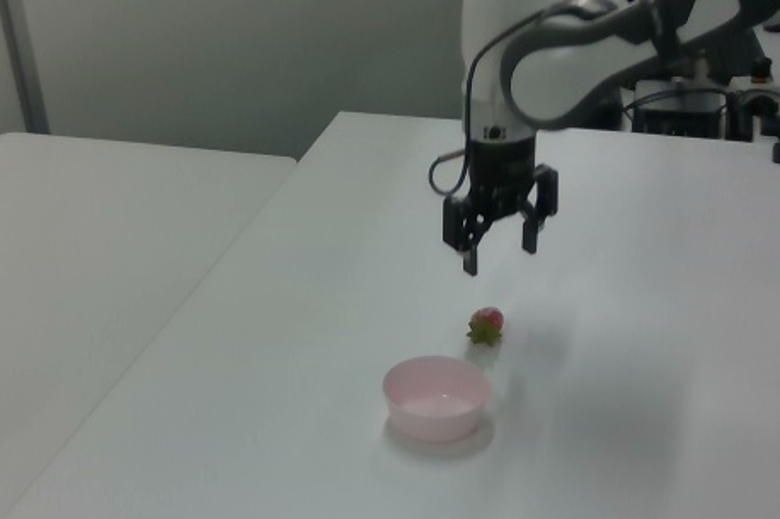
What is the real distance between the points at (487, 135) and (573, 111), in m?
0.155
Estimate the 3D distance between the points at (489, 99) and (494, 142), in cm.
5.3
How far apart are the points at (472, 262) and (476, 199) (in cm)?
8.2
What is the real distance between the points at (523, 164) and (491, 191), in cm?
5.0
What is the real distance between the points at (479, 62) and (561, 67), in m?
0.144
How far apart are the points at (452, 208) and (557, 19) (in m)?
0.255
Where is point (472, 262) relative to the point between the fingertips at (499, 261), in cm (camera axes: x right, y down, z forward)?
-3.9, 0.6, -2.9
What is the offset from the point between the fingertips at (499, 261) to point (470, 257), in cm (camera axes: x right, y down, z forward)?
-4.1, 0.0, -3.2
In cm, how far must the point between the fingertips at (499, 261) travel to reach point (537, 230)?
5.7
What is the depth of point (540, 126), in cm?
101.9
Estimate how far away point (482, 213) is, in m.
1.204
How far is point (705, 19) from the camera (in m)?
0.895
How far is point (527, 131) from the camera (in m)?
1.124
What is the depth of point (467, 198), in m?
1.189
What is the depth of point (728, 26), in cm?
89.4
